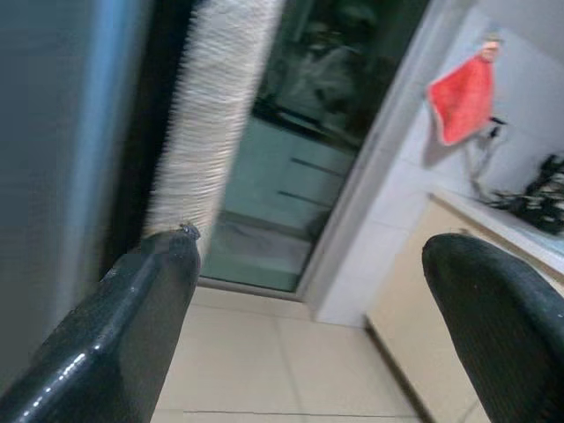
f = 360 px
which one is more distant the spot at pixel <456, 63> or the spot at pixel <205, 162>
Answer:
the spot at pixel <456, 63>
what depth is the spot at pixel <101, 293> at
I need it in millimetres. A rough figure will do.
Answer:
62 millimeters
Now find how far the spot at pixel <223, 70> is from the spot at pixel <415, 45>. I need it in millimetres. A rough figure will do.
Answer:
1157 millimeters
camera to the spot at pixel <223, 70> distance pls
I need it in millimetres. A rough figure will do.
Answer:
88 millimeters
